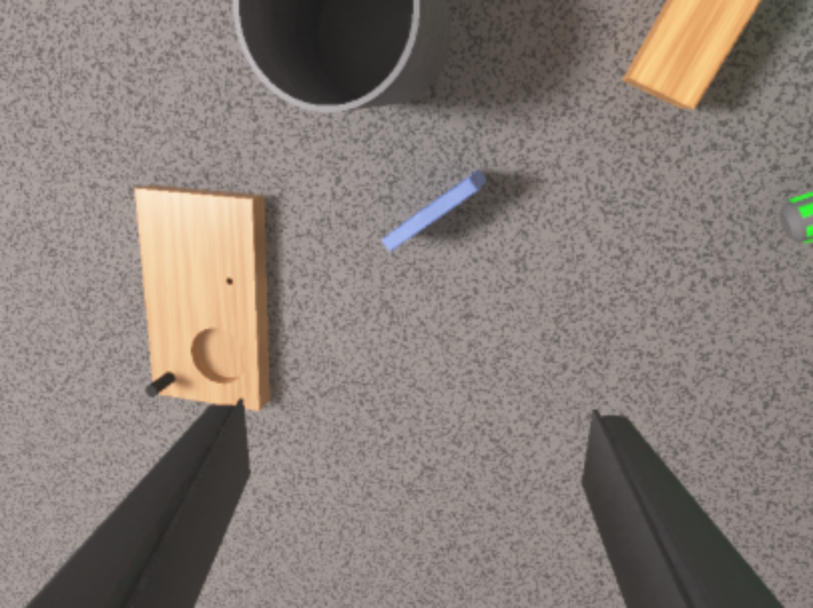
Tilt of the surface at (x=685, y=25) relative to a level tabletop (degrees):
0
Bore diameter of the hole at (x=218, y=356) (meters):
0.04
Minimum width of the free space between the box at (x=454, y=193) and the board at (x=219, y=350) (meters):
0.08
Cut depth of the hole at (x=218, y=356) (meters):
0.01
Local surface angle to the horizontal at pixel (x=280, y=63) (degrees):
89
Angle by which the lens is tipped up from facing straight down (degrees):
23
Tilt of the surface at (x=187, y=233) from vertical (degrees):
90
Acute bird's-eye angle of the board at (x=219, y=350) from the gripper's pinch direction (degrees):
88
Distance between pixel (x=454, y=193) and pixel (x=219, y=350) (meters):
0.19
